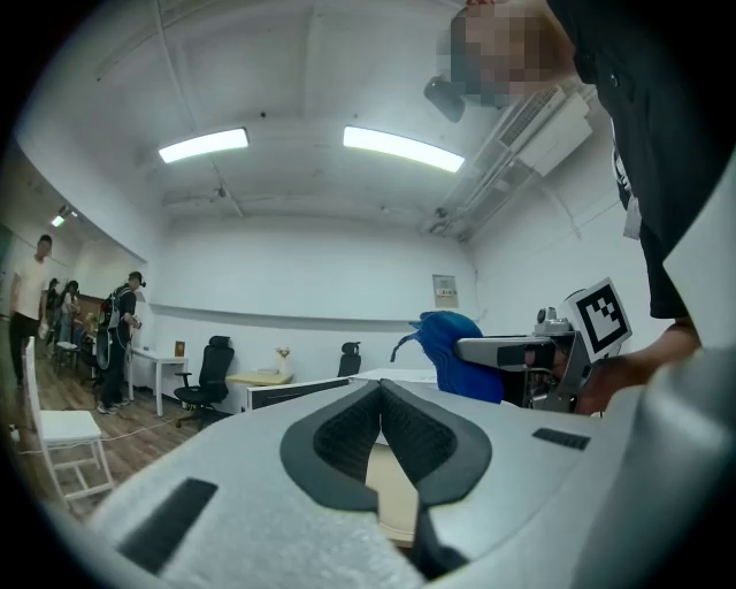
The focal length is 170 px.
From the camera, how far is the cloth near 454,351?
17.4 centimeters
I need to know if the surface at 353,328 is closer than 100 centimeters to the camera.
no
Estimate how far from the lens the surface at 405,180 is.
216.8 centimeters
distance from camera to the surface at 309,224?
252.8 centimeters
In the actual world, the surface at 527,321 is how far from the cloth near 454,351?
257.0 centimeters
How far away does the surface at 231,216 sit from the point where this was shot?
231.2 centimeters
